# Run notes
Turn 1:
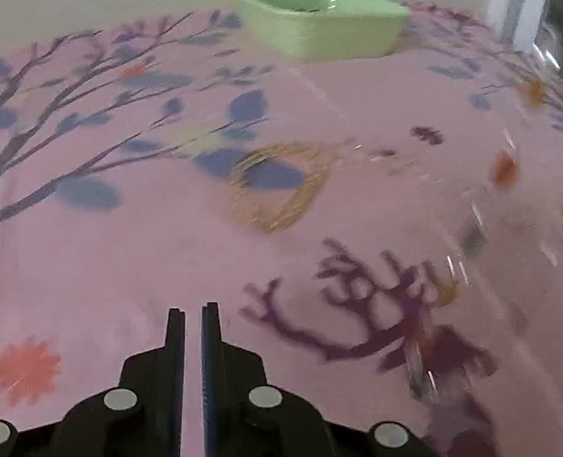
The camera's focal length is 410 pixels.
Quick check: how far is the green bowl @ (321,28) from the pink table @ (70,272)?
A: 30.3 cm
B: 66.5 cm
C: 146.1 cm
A
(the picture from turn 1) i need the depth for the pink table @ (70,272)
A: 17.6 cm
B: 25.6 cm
A
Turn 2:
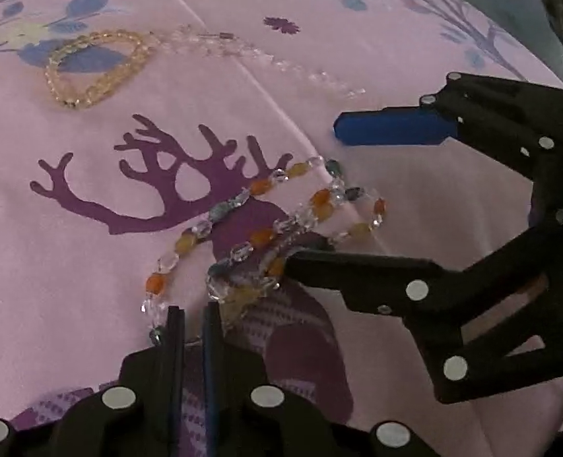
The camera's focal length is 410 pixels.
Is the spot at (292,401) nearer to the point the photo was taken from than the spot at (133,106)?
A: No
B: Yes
B
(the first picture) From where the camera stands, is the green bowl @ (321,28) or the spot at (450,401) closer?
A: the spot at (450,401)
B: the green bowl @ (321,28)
A
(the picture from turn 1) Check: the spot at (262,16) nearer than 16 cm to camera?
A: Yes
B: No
B
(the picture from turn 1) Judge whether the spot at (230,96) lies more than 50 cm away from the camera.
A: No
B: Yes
A
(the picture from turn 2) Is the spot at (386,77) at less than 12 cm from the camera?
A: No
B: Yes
A
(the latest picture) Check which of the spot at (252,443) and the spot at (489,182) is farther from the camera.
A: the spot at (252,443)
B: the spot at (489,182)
B
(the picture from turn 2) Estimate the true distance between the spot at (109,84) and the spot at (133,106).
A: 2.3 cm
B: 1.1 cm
A
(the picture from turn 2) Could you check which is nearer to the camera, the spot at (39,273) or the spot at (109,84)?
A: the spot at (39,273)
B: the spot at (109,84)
A
